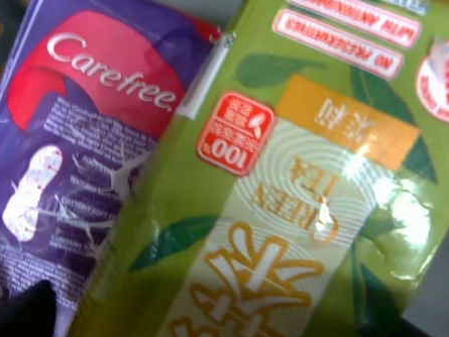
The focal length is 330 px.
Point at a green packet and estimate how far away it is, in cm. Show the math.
Pixel: (289, 213)
Opposite edges: (168, 130), (425, 270)
Span in pixels = sqrt((425 - 168)^2 + (270 - 130)^2) = 293 px
Physical span ≈ 5.7 cm
Distance = focal length * physical span / span in pixels = 330 * 5.7 / 293 = 6.4 cm
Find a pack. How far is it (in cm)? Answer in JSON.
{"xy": [107, 59], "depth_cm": 9.8}
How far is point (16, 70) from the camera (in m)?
0.10
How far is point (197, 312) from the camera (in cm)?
6.5
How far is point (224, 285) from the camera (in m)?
0.06
